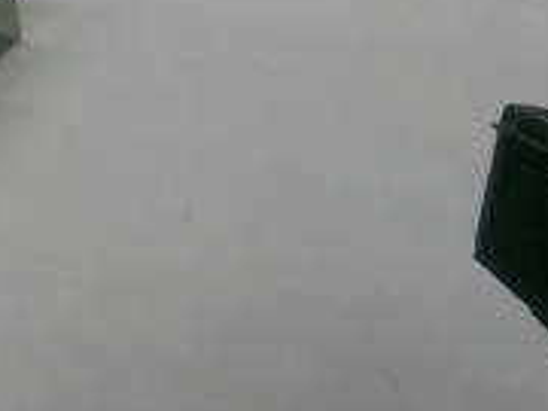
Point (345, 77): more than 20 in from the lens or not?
Nope.
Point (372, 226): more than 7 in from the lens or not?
Yep.
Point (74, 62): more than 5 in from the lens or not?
Yep.
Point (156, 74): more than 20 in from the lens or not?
Nope.
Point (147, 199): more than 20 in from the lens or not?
Nope.
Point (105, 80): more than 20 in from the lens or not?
Nope.
